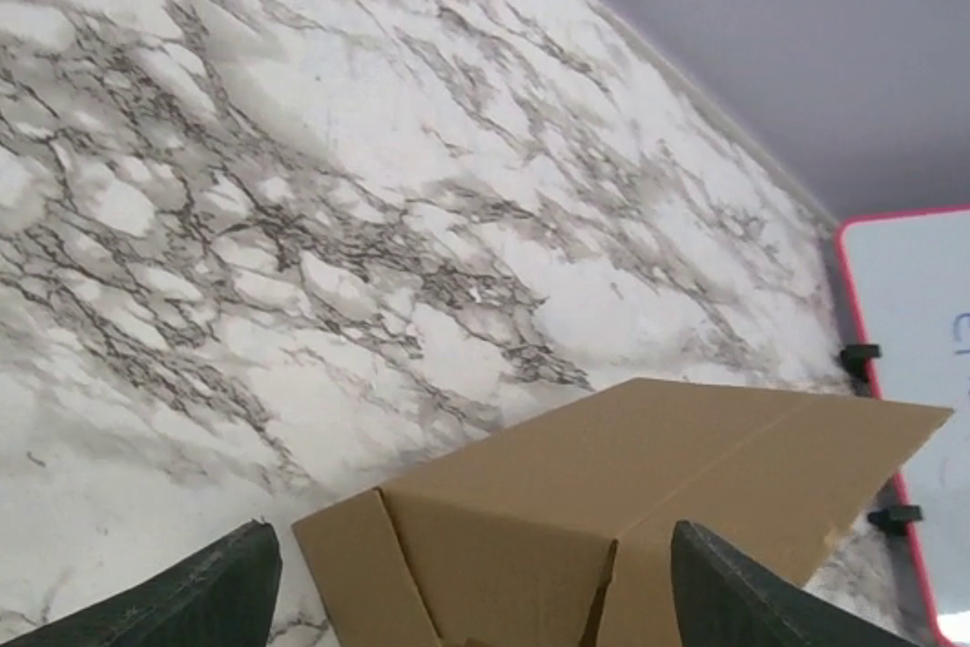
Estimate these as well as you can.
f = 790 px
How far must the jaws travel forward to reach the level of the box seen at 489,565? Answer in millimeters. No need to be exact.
42
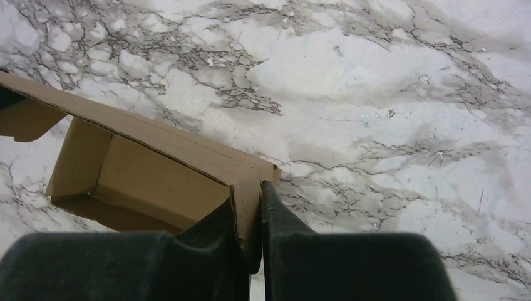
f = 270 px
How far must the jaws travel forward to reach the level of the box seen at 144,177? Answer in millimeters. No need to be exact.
68
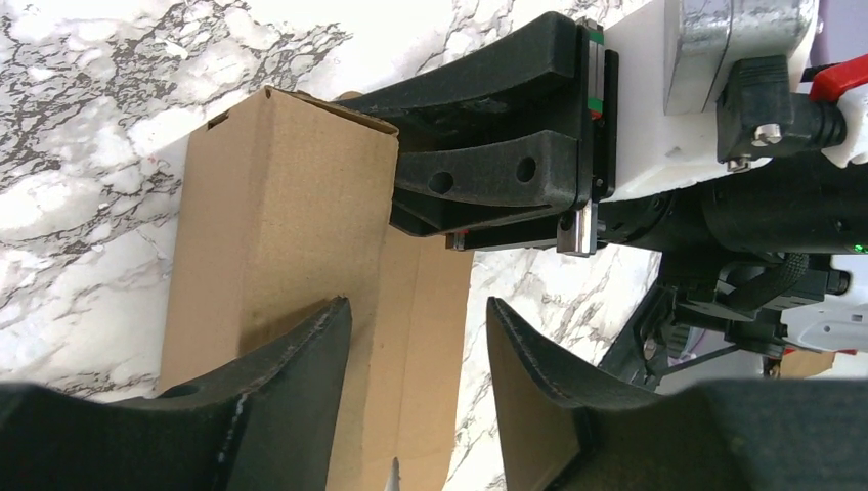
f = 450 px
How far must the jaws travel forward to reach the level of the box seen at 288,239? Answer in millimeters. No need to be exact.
10
